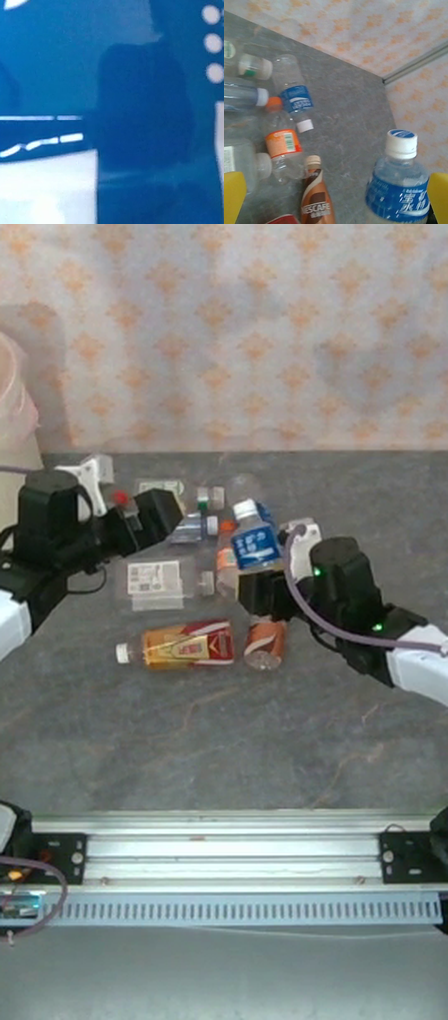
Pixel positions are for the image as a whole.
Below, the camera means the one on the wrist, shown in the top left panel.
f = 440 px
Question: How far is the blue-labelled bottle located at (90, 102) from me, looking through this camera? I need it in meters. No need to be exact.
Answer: 0.05 meters, roughly.

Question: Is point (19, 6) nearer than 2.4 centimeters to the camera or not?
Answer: No.

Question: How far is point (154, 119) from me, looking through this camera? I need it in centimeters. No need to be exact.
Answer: Estimated at 6 centimeters.

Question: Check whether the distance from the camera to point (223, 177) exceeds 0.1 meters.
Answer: No.

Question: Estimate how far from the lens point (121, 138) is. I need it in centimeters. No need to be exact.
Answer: Its depth is about 5 centimeters.

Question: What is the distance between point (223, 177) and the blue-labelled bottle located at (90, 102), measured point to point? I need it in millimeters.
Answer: About 20 millimeters apart.

